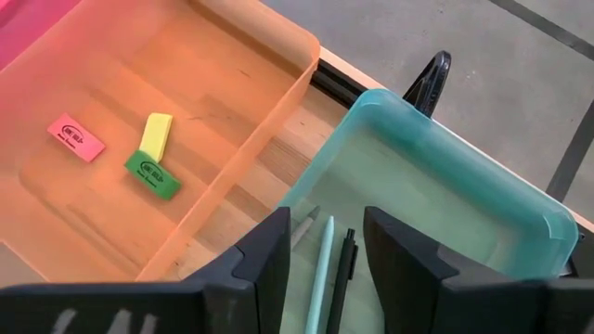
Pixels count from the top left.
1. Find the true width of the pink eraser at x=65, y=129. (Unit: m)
0.021 meters
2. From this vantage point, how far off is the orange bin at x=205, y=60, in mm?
307 millimeters
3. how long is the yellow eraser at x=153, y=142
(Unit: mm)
42 millimeters
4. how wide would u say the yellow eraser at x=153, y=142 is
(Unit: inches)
0.8 inches
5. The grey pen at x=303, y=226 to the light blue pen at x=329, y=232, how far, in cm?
2.3 centimeters
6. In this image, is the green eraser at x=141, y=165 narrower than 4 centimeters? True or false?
true
